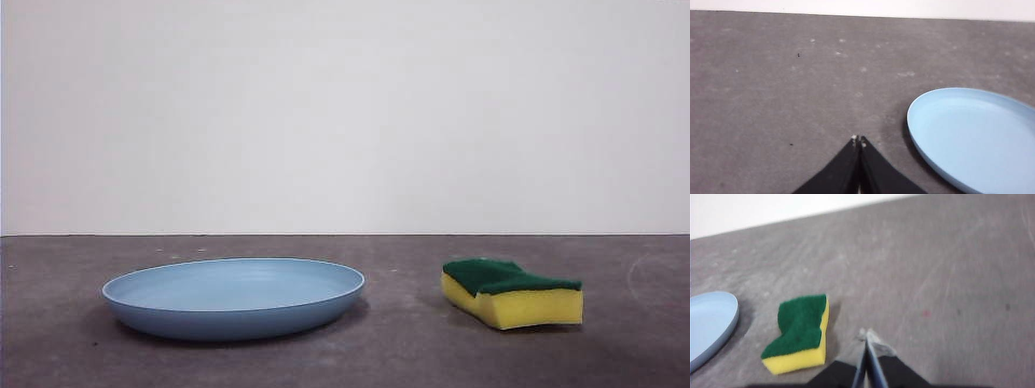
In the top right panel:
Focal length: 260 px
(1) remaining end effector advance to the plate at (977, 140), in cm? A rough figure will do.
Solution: 18 cm
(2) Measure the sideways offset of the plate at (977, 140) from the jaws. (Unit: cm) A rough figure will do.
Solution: 15 cm to the right
